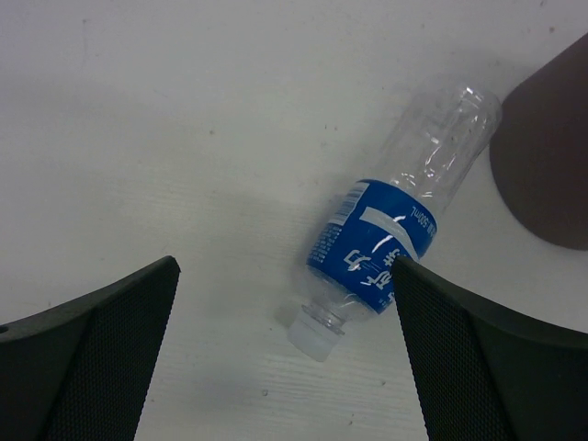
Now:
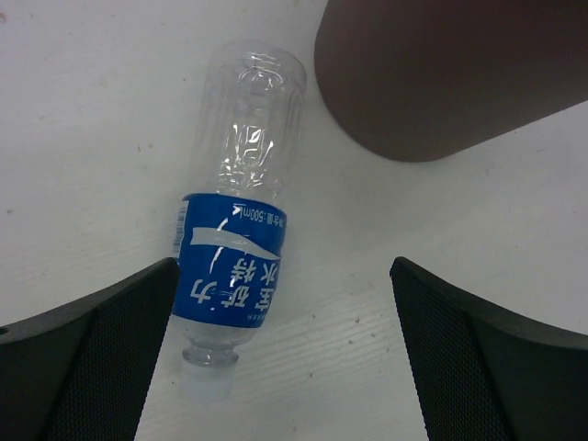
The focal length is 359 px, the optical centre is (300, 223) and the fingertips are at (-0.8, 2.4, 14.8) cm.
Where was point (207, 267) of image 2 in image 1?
[368, 243]
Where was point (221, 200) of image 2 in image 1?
[399, 195]
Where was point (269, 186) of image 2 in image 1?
[436, 201]
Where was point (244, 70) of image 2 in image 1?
[453, 98]
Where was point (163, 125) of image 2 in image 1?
[353, 117]
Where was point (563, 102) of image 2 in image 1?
out of view
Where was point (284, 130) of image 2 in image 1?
[470, 160]
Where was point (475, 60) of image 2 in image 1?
out of view
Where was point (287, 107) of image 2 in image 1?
[481, 142]
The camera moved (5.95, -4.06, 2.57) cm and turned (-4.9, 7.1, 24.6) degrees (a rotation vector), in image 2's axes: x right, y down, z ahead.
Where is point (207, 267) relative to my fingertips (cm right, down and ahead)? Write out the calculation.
Match in image 1: (368, 243)
Lens distortion: small
Without the rotation = (368, 243) rotated by (4.9, -7.1, -24.6) degrees = (320, 193)
Shift in x = 320 - 207 = 113 px
Pixels from centre = 320 - 300 = 20 px
Depth = (focal length · move right - pixels from centre · move ahead) / shift = (359 · 5.95 - 20 · 2.57) / 113 = (2136.05 - 51.4) / 113 = 2084.65 / 113 = 18.4 cm
Right of the camera = (x - centre x) · depth / focal length = (207 - 300) · 18.4 / 359 = -4.8 cm
Down from the camera = (y - centre y) · depth / focal length = (267 - 223) · 18.4 / 359 = 2.3 cm
Offset = (right, down, depth) - fingertips = (-4.8, 2.3, 18.4) - (-0.8, 2.4, 14.8) = (-4.0, -0.1, 3.6) cm
Between the fingers? no
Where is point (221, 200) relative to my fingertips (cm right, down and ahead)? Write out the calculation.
Match in image 1: (399, 195)
Lens distortion: small
Without the rotation = (399, 195) rotated by (4.9, -7.1, -24.6) degrees = (328, 137)
Shift in x = 328 - 221 = 107 px
Pixels from centre = 328 - 300 = 28 px
Depth = (focal length · move right - pixels from centre · move ahead) / shift = (359 · 5.95 - 28 · 2.57) / 107 = (2136.05 - 71.96) / 107 = 2064.09 / 107 = 19.3 cm
Right of the camera = (x - centre x) · depth / focal length = (221 - 300) · 19.3 / 359 = -4.2 cm
Down from the camera = (y - centre y) · depth / focal length = (200 - 223) · 19.3 / 359 = -1.2 cm
Offset = (right, down, depth) - fingertips = (-4.2, -1.2, 19.3) - (-0.8, 2.4, 14.8) = (-3.4, -3.6, 4.5) cm
Between the fingers? no
